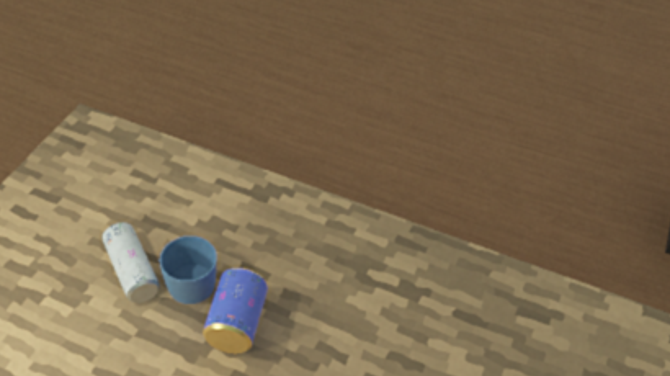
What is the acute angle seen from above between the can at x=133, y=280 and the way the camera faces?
33 degrees
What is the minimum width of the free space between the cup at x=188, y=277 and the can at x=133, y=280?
1.0 cm
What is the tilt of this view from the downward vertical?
42 degrees
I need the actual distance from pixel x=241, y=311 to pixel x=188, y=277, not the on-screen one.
15.5 cm
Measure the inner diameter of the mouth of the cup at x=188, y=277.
8.4 cm
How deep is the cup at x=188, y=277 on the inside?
6.5 cm
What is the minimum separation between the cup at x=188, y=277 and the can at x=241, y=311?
1.1 cm
